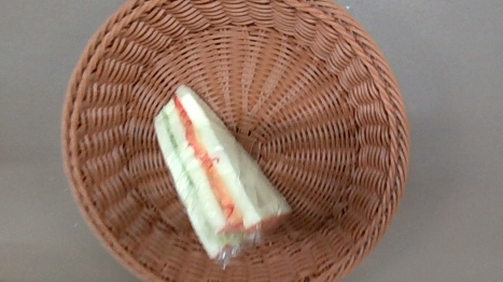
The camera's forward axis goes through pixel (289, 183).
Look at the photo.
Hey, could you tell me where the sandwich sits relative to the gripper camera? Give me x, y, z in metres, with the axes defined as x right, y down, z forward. [-0.053, -0.006, 0.311]
